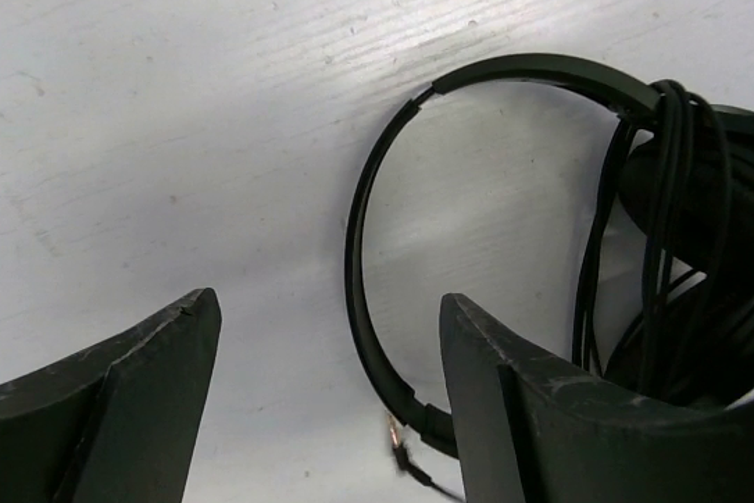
> how far left or right do the fingers have to go to be in line with the headphones seen at [690, 196]
(A) right by 12 cm
(B) left by 12 cm
A
> find the forward offset of the headphones seen at [690, 196] from the fingertips along the gripper's pointing direction
(A) 2 cm
(B) 5 cm
B
